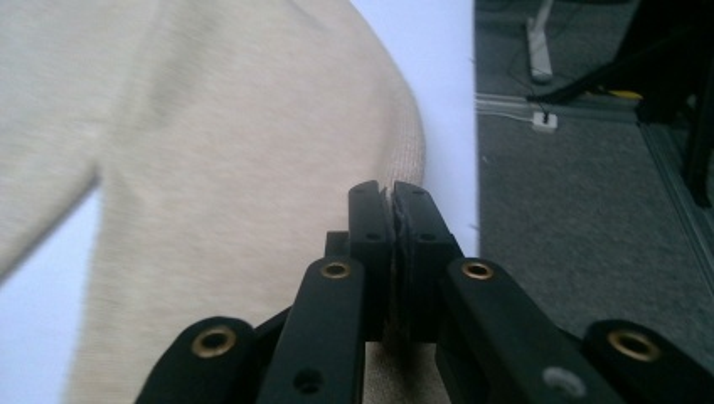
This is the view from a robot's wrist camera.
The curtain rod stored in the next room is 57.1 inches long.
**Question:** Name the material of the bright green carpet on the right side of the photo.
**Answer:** The carpet is gray, not green

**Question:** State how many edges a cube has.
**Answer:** 12 edges

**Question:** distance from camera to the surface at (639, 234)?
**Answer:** Its depth is about 100.0 cm.

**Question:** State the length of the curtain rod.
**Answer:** 57.1 inches

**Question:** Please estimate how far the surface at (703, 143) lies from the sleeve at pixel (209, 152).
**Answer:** I'd say 145.4 cm.

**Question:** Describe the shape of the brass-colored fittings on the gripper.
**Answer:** Round, like rings

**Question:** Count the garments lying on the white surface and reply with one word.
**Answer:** One

